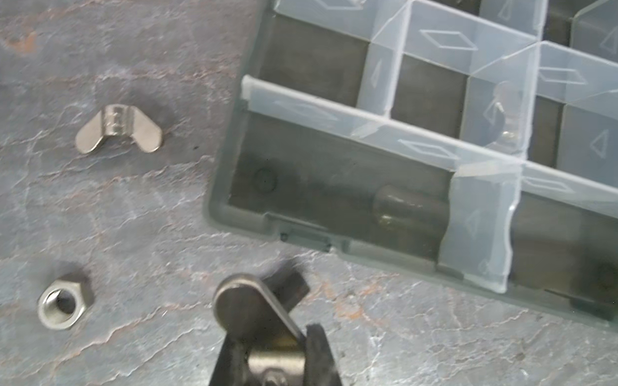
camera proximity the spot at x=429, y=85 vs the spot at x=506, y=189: The spot at x=506, y=189.
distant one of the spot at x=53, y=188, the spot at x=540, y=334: The spot at x=540, y=334.
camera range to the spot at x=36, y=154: 18.2 cm.
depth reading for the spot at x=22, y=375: 18.3 cm.
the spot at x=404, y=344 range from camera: 22.8 cm.
